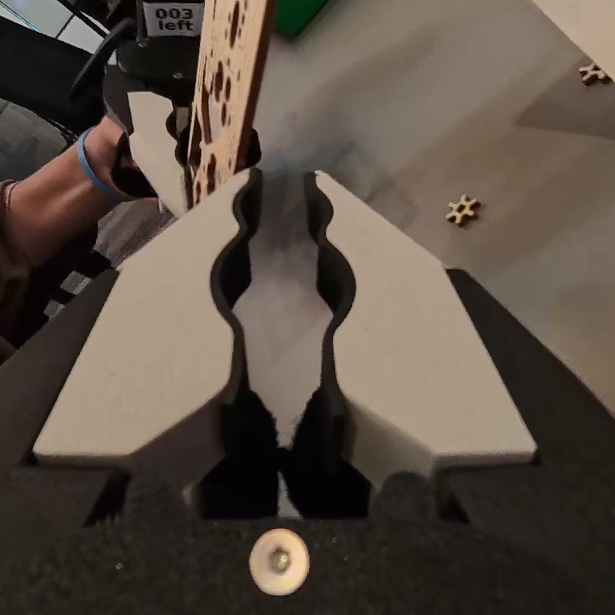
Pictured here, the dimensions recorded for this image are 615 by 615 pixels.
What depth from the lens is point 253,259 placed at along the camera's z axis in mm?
333

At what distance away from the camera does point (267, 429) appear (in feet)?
0.835

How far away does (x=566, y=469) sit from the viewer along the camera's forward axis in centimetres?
6.8

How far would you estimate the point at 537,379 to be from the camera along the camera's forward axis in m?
0.078

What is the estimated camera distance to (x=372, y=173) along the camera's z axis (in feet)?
0.931

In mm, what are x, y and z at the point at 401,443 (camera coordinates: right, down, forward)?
(12, 17, 70)

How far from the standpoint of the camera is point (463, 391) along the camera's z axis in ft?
0.247

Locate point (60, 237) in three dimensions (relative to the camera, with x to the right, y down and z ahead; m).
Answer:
(-0.232, -0.070, 0.441)

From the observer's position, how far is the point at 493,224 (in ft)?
0.700

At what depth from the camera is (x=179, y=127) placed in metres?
0.291

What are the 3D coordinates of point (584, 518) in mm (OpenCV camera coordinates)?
(32, 23, 63)

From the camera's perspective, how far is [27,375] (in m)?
0.075
